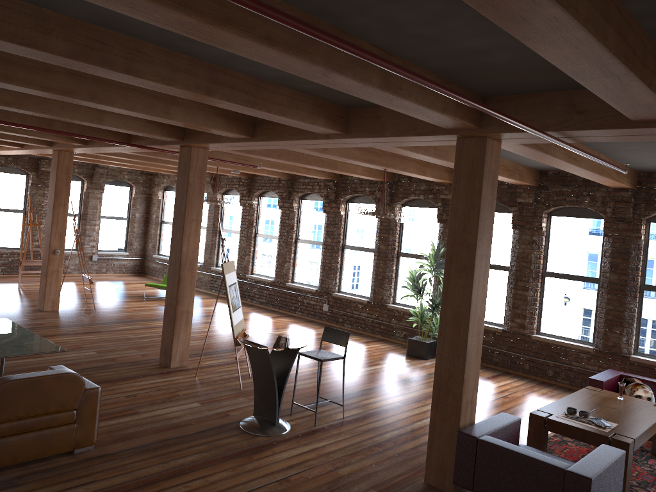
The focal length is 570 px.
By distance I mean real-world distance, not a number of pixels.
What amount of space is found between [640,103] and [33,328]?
9298mm

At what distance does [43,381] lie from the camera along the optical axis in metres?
4.69

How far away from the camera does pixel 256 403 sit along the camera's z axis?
6.08m

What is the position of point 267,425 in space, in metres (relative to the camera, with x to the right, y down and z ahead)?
(-0.63, 2.12, 5.86)

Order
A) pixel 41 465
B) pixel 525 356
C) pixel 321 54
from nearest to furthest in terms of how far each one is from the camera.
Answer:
pixel 321 54 → pixel 41 465 → pixel 525 356

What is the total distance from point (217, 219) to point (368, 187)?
526 centimetres

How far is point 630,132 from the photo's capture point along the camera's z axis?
4126 mm

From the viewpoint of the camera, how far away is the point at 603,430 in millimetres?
5240

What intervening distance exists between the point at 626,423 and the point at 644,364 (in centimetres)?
311

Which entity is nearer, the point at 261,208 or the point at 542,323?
the point at 542,323

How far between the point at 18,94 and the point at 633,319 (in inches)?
340

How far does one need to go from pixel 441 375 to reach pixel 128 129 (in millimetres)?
4803

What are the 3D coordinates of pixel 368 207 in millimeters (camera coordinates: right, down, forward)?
(614, -189, 8562)

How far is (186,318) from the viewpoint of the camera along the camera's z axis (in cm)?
795

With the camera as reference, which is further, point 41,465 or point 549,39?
point 41,465

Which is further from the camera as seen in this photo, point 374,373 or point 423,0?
point 374,373

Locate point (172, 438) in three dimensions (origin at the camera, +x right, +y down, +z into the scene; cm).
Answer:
(-150, 211, 548)

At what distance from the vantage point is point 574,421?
5402mm

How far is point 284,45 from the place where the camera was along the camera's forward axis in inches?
121

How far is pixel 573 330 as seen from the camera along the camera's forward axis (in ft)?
29.6

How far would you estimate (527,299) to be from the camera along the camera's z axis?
9.38 m

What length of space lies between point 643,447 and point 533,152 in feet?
12.0

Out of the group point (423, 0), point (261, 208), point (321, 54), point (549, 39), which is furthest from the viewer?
point (261, 208)
